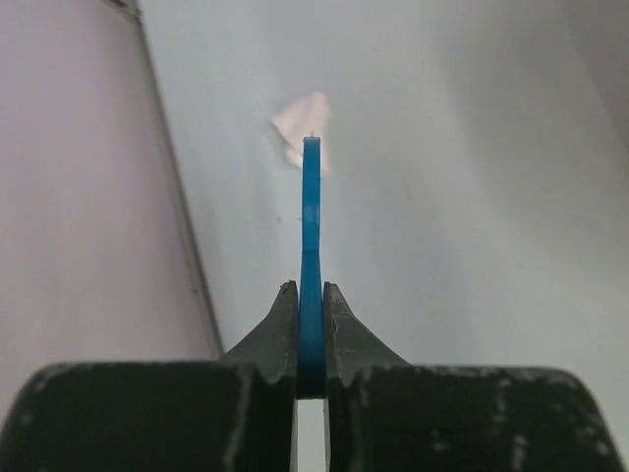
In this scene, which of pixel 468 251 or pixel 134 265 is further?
pixel 134 265

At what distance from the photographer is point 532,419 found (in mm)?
37

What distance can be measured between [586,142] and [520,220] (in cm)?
8.6

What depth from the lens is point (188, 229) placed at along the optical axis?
18.12 inches

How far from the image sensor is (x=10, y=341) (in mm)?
288

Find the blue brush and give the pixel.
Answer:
(310, 226)

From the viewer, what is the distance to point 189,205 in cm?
45.2

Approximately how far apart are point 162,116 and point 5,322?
0.924 ft

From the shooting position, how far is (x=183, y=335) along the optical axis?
45.4 centimetres

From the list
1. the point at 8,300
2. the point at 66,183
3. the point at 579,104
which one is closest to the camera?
the point at 8,300

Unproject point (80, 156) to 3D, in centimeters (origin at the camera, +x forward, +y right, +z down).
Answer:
(39.0, -24.4, -8.4)

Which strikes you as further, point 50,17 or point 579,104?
point 50,17

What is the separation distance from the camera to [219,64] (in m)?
0.438

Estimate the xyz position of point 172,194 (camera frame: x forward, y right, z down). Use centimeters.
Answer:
(47.1, -17.9, -5.5)

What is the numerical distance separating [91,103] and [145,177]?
96 mm

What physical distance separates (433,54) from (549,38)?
10.0cm

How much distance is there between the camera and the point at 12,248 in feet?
1.005

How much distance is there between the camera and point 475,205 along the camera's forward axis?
36.0cm
